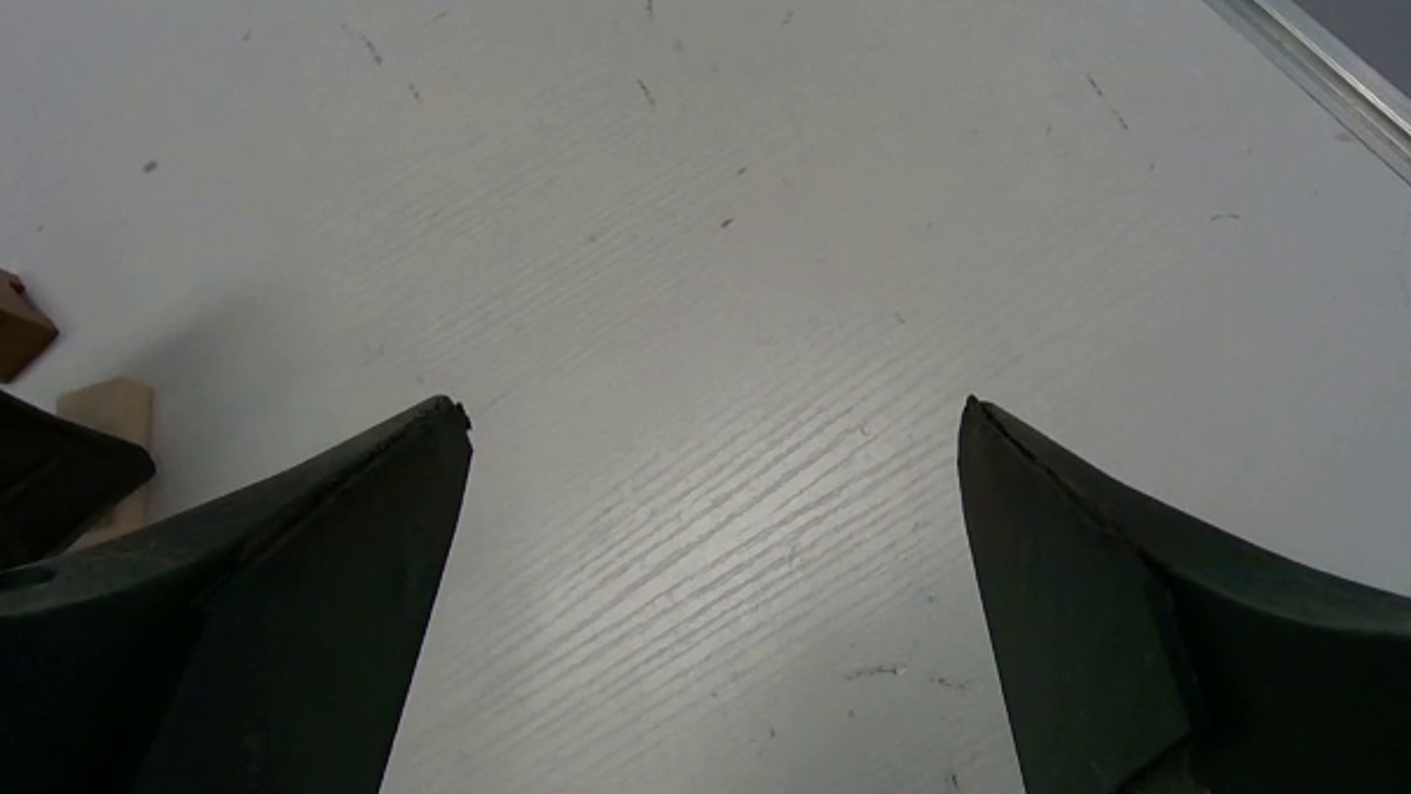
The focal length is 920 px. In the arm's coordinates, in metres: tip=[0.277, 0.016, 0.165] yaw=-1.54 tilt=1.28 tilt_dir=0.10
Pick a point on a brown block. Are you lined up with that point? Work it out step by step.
Brown block: pixel (29, 331)
Where the gripper would land if lowered vertically: (835, 557)
Offset right in the picture: about -0.324 m
Offset up in the picture: about 0.093 m
Picture right, in the arm's axes = (cos(yaw), sin(yaw)) = (cos(-1.54), sin(-1.54)) = (0.031, -1.000)
Picture up, in the arm's axes = (-sin(yaw), cos(yaw)) = (1.000, 0.031)
Move = offset right * picture right + offset up * picture up = -0.324 * (0.031, -1.000) + 0.093 * (1.000, 0.031) = (0.083, 0.327) m
Target = tip + move = (0.277, 0.016) + (0.083, 0.327) = (0.360, 0.343) m
Distance to move = sqrt(0.083^2 + 0.327^2) = 0.337 m
Lined up (within 0.02 m)? 0.337 >= 0.02, so no
